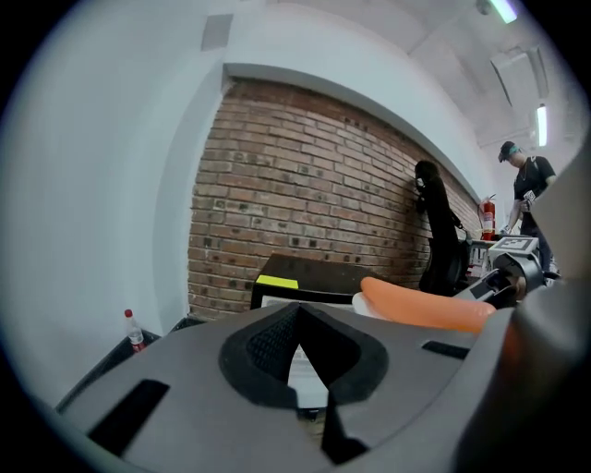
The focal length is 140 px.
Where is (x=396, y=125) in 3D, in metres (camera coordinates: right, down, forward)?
(0.683, -0.756, 0.695)

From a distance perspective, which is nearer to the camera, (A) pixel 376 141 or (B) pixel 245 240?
(B) pixel 245 240

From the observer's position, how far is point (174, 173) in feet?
1.325

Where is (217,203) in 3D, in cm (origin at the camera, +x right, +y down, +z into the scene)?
(-35.7, -13.7, 56.5)

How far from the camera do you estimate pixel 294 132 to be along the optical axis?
62.2cm

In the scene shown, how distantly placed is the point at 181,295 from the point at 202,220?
0.374 m

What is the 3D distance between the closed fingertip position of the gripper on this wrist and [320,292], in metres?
0.161

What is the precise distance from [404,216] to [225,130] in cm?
116.7

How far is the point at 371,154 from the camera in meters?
0.724

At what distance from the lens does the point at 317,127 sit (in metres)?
0.645

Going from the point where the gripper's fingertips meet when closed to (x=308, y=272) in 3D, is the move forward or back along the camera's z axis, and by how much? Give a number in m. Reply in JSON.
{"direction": "forward", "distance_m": 0.273}

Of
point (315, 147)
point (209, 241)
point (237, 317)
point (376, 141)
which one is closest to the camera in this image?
point (237, 317)

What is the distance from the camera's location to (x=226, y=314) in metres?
0.588

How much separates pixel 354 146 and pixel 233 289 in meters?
0.996

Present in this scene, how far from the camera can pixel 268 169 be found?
60.5cm

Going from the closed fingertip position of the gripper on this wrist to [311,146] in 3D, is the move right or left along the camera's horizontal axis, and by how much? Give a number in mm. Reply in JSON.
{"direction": "right", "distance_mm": 63}

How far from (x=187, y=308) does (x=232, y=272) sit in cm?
32.2

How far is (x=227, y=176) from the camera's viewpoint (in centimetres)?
56.8

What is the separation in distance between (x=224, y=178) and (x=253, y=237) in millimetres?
301

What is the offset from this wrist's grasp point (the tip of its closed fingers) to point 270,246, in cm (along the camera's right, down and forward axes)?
(-13.3, 0.0, 51.2)

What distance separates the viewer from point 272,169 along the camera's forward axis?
0.609m

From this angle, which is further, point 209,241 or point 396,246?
point 396,246

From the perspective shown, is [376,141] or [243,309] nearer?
[243,309]

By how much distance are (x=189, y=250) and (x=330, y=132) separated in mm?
936

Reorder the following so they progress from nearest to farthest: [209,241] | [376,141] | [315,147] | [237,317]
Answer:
[237,317] → [209,241] → [315,147] → [376,141]

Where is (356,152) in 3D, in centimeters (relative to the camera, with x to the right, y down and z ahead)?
(34.0, -46.9, 70.1)

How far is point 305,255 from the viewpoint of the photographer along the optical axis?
2.162 feet
